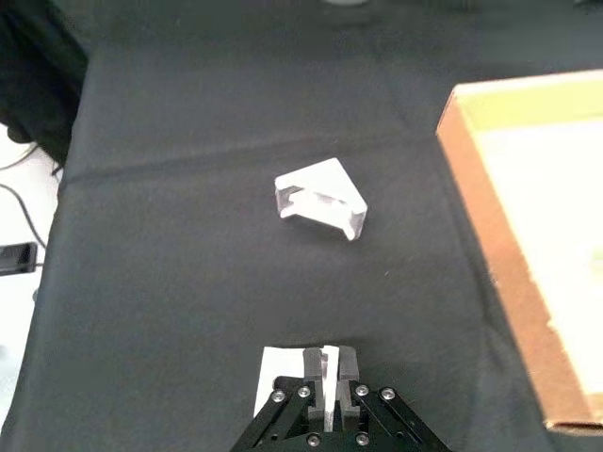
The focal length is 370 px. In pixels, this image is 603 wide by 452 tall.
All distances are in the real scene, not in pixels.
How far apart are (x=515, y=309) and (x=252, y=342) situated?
146 millimetres

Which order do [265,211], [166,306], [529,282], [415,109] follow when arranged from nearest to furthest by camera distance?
[529,282], [166,306], [265,211], [415,109]

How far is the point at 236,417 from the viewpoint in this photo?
19.1cm

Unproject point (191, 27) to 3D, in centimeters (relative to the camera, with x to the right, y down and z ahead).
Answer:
(-9.8, -18.0, 33.2)

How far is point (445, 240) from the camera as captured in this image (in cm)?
23.4

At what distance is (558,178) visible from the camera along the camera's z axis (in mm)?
255

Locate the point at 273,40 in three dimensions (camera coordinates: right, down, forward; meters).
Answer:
(-0.024, -0.164, 0.323)

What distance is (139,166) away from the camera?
264 millimetres

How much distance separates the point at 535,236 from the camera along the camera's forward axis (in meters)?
0.236

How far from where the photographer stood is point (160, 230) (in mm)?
241

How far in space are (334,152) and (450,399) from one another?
0.171 m

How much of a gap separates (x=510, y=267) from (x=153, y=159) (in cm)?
24.1

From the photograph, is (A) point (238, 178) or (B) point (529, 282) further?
(A) point (238, 178)

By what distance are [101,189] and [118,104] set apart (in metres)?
0.080

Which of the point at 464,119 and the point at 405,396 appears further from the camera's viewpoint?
the point at 464,119

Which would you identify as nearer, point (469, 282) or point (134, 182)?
point (469, 282)

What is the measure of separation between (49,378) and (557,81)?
0.358m

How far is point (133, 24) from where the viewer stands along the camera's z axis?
33.5 centimetres

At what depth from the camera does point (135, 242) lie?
0.237 metres

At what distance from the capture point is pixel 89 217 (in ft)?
0.808

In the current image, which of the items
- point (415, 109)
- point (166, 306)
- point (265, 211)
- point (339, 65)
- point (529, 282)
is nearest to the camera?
point (529, 282)

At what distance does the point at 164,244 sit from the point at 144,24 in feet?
0.741

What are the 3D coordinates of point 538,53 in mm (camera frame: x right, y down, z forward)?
(202, -148, 313)
